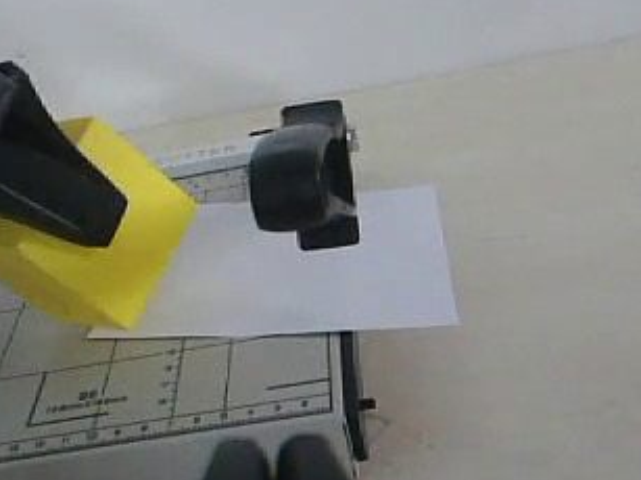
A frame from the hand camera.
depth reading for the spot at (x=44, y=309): 420mm
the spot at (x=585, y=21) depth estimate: 665mm
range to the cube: 399mm
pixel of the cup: no cup in view
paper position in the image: (x=310, y=272)
